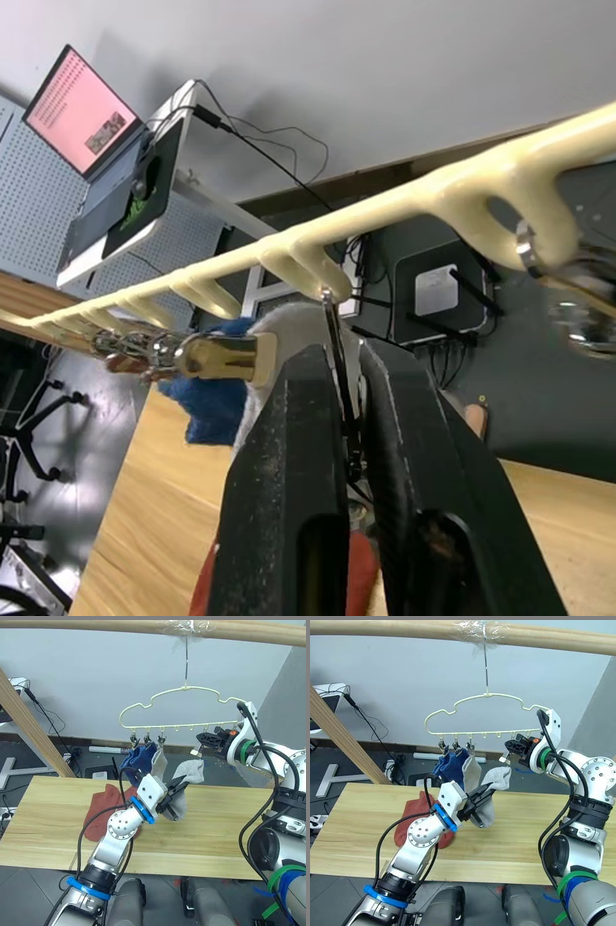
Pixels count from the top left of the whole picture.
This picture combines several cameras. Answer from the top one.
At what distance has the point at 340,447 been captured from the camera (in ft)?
0.221

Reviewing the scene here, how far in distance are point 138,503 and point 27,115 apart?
1.181 meters

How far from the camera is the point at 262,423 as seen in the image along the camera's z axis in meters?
0.074

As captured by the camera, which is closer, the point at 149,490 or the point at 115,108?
the point at 149,490

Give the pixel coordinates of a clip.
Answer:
(336, 336)

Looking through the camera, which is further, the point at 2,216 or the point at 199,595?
the point at 2,216

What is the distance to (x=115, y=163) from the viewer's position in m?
1.303

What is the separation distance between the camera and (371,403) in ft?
0.273

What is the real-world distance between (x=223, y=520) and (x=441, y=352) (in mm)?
1102

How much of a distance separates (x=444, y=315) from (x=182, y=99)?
0.743 m

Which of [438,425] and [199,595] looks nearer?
[438,425]

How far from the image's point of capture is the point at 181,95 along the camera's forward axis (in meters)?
1.106

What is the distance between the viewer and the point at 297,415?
7.1 cm

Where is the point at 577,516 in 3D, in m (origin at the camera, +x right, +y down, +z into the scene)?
(0.150, 0.116, 0.279)

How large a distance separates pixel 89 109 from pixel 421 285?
920 mm

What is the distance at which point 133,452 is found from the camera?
62.6cm

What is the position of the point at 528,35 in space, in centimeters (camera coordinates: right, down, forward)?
(39.4, -48.8, 89.1)

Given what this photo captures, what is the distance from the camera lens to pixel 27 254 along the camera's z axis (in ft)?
5.267
